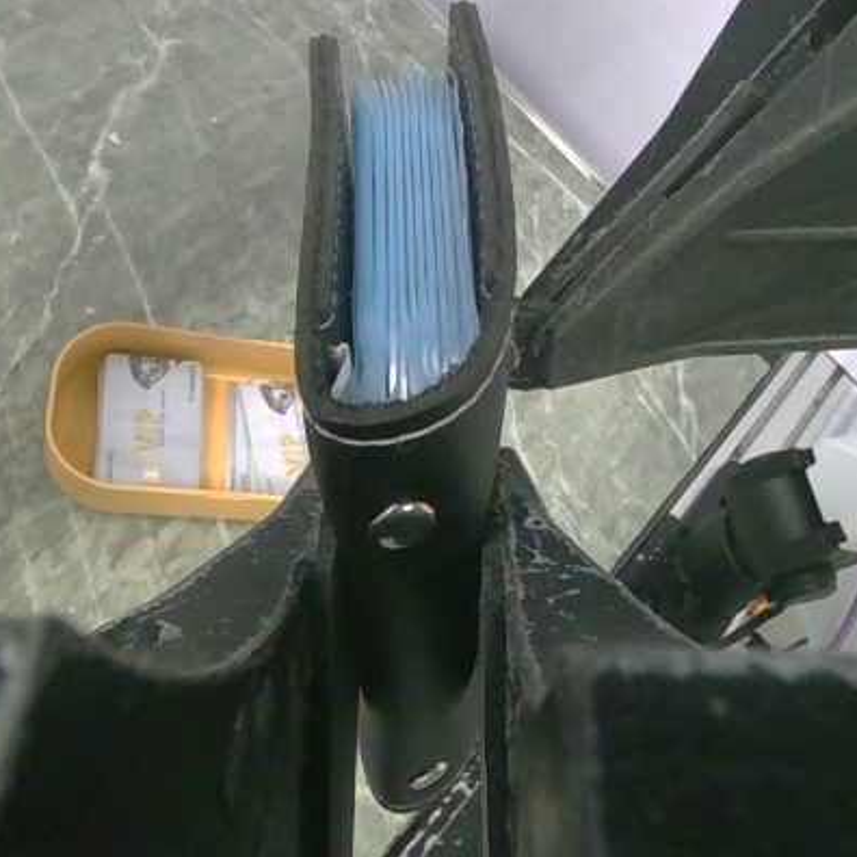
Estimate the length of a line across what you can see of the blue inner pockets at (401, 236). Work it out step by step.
True span ≈ 1.3 cm
Opposite edges: (353, 233), (469, 241)
Apparent span = √((469 - 353)² + (241 - 233)²) = 116 px
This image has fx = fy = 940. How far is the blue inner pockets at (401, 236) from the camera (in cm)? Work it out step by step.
Depth = focal length · true span / apparent span = 940 · 1.3 / 116 = 10.5 cm
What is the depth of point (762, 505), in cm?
56.4
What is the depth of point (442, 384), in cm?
8.6
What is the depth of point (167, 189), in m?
0.643
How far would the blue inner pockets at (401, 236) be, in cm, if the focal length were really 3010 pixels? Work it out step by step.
Depth = focal length · true span / apparent span = 3010 · 1.3 / 116 = 33.7 cm
